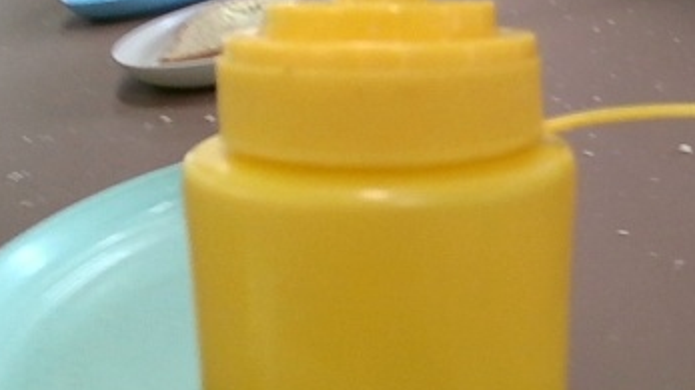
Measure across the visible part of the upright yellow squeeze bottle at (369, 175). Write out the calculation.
True size ≈ 4.2 cm
Edges: (185, 175), (573, 175)
Size in pixels = 573 − 185 = 388 px
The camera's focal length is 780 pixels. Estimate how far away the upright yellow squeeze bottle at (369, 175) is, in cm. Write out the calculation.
Distance = focal length × true size / size in pixels = 780 × 4.2 / 388 = 8.4 cm
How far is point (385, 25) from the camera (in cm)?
8.1
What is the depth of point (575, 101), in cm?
44.3
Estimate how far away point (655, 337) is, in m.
0.254
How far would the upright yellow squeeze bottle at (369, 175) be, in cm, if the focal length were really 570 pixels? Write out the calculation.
Distance = focal length × true size / size in pixels = 570 × 4.2 / 388 = 6.2 cm
